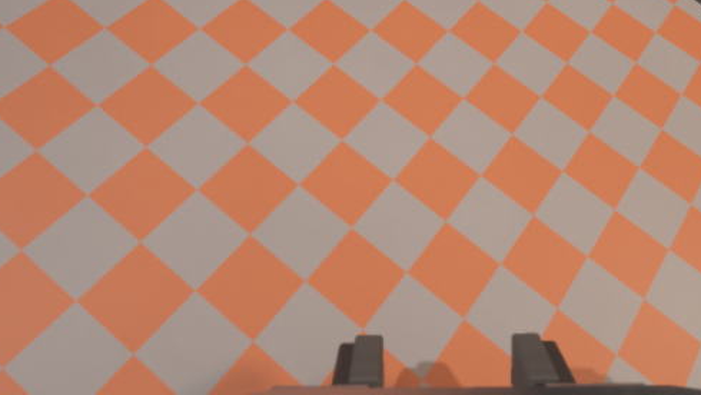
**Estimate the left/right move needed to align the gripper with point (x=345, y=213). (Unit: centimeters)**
3.0 cm left.

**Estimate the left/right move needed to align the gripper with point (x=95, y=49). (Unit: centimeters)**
11.7 cm left.

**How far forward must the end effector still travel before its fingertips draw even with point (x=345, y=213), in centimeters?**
4.5 cm.

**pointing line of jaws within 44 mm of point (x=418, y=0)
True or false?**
False.

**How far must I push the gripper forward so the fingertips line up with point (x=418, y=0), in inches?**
4.2 in.

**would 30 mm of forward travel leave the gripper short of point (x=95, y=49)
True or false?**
True.

